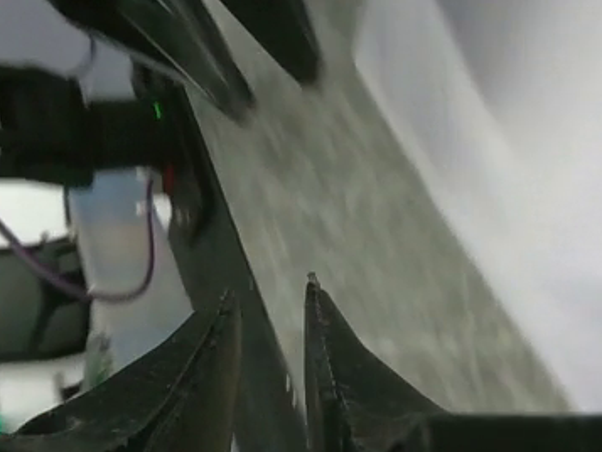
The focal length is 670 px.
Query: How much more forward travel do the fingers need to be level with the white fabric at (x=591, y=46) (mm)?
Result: The white fabric at (x=591, y=46): 85 mm.
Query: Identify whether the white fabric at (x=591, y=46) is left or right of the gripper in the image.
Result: Going by the photo, right.
